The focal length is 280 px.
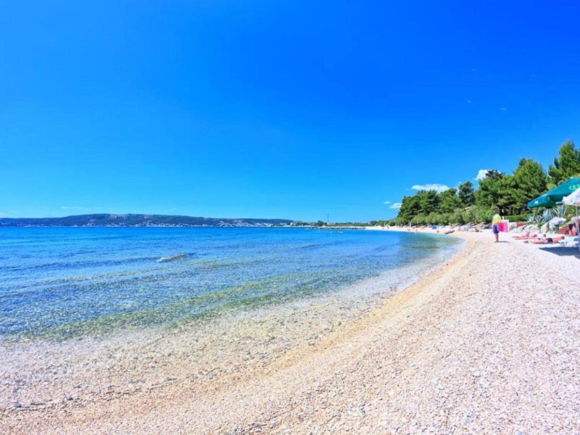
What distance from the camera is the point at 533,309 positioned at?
17.0ft

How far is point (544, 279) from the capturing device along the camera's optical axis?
23.7ft

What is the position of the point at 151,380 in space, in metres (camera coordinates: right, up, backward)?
(-2.19, -2.58, -4.49)

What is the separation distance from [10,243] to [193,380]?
5083 centimetres

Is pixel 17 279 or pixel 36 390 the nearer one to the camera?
pixel 36 390

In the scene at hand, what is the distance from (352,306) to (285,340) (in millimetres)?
3002

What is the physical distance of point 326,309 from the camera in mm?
7906

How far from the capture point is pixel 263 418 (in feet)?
10.2

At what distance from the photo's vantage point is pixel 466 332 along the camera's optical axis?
4578 millimetres

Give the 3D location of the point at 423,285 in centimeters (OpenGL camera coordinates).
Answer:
(484, -247, -1026)

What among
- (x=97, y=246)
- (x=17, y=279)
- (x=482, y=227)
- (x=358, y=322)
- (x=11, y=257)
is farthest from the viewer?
(x=482, y=227)

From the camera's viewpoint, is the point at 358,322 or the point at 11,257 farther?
the point at 11,257

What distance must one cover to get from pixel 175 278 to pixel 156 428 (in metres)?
10.6

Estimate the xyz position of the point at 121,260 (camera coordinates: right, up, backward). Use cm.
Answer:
(-1229, -312, -2069)

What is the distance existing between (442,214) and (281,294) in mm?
75891

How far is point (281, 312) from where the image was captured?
305 inches

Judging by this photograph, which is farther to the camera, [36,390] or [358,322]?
[358,322]

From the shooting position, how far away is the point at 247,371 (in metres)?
4.61

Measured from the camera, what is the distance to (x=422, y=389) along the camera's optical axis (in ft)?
10.3

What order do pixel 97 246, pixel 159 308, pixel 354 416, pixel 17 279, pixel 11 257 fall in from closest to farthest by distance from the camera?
1. pixel 354 416
2. pixel 159 308
3. pixel 17 279
4. pixel 11 257
5. pixel 97 246

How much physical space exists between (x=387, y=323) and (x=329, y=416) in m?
3.76

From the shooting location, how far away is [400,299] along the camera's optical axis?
858 cm

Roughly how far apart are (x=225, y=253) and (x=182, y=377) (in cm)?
2063
